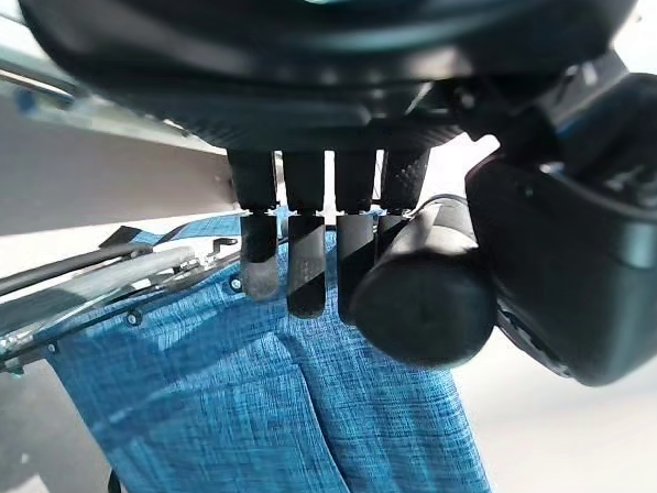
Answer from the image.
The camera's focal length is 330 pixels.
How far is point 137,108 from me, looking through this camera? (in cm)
6.2
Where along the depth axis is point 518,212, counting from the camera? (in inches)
2.5
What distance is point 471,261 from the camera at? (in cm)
7.7
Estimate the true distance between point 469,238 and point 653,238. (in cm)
4.1
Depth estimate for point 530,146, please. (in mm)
61
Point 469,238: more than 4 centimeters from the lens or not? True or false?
True
